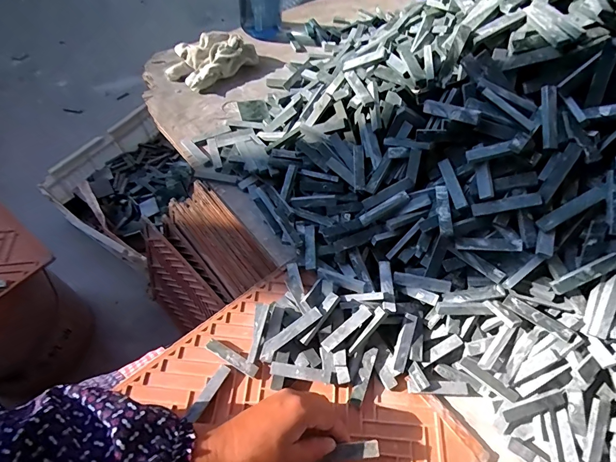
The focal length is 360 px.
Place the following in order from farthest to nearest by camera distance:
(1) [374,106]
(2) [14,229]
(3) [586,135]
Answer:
(2) [14,229], (1) [374,106], (3) [586,135]

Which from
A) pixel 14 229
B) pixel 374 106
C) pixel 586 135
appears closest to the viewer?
pixel 586 135

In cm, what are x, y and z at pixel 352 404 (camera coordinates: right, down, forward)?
(4.7, 18.5, 38.0)

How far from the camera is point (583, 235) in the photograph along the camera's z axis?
1.161 feet

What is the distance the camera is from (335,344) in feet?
1.266

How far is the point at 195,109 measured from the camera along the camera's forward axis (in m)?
0.539

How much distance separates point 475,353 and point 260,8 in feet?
2.006

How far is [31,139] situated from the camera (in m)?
0.871

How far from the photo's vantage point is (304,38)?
655 millimetres

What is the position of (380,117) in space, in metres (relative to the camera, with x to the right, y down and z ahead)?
(0.089, -0.139, 0.438)

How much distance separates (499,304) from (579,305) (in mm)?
70

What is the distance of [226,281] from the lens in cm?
65.1

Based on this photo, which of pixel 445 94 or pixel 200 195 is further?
pixel 200 195

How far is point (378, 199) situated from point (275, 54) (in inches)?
14.87

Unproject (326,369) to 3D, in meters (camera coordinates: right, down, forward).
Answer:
(0.020, 0.148, 0.383)

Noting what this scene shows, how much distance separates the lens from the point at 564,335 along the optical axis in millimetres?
341

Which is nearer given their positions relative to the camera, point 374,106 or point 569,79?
point 569,79

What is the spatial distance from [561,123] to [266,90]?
413mm

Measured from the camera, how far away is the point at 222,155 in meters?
0.514

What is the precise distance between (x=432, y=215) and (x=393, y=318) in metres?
0.125

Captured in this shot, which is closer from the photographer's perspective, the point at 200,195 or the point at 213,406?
the point at 213,406

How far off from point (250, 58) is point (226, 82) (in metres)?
0.061

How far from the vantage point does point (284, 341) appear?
0.384 meters
